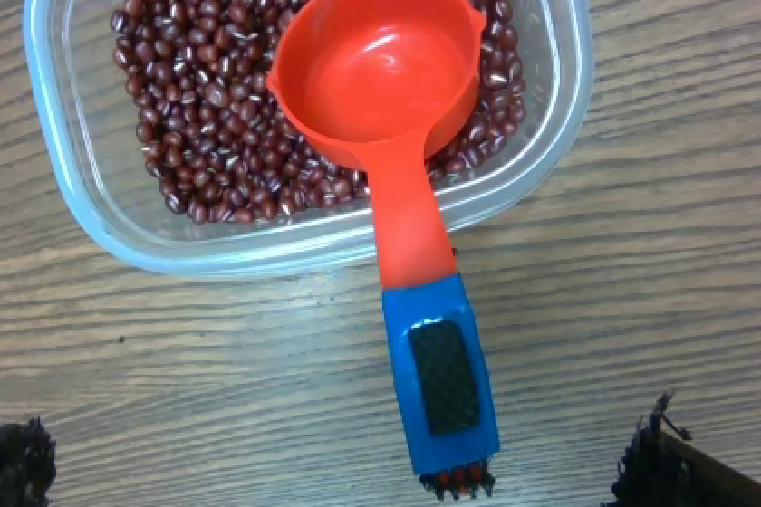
gripper to the red scoop near <374, 66>: go left or go right?
Options: right | left
right
Forward distance along the tool axis, fingertips to the red scoop near <374, 66>?
Options: 30.0 centimetres | 13.8 centimetres
13.8 centimetres
